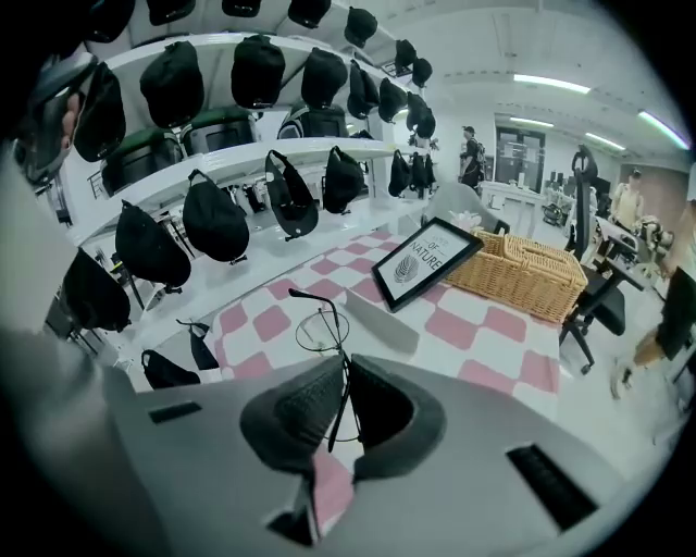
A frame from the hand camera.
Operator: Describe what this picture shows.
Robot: A gripper holds a pair of thin-framed glasses over a table with a pink and white checked cloth, with a basket, a framed sign and shelves of hanging black caps around it in a large bright room.
Operator: Can you tell me whether pixel <328, 306> or the point at <384, 322> is closer to the camera? Format: JSON
Robot: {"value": "point at <384, 322>"}
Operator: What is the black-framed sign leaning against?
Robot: The framed sign is leaning against a wicker basket.
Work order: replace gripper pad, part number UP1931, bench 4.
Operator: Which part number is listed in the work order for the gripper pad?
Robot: Part number UP1931
Operator: I need to know which is nearer the camera, pixel <425, 187> or pixel <434, 263>. Format: JSON
Robot: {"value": "pixel <434, 263>"}
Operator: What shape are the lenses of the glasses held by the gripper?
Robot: The lenses are round.
